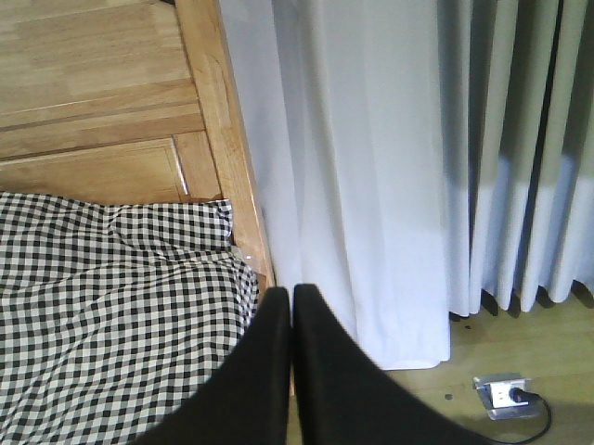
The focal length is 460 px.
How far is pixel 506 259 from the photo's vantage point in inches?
48.63

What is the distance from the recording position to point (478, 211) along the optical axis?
1.146 metres

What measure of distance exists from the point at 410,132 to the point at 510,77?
1.002 ft

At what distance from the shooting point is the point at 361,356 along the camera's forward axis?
0.271ft

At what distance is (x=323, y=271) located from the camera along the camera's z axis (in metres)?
1.061

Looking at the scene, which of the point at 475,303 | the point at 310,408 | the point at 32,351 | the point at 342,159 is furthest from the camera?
the point at 475,303

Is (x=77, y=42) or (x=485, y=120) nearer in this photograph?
(x=77, y=42)

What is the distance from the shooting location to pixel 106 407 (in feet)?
2.137

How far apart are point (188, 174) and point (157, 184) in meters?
0.062

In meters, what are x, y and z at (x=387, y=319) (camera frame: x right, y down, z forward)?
(0.238, 0.279, 1.102)

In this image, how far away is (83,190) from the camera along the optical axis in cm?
84.6

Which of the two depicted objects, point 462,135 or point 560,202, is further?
point 560,202

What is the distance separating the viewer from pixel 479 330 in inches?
51.55

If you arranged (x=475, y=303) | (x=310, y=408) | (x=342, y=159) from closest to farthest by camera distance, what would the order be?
(x=310, y=408) < (x=342, y=159) < (x=475, y=303)

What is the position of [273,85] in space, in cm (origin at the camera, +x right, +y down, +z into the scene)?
(-2.9, -24.1, 95.8)

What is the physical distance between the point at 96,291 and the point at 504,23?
91.9 centimetres

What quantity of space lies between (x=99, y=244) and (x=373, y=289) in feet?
1.963

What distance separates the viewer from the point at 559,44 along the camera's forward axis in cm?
95.2

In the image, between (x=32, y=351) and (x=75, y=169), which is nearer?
(x=32, y=351)

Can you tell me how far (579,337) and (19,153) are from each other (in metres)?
1.394

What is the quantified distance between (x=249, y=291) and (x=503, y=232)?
2.447ft

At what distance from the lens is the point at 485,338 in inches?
50.52

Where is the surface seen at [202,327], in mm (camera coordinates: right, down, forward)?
(-129, 193, 710)
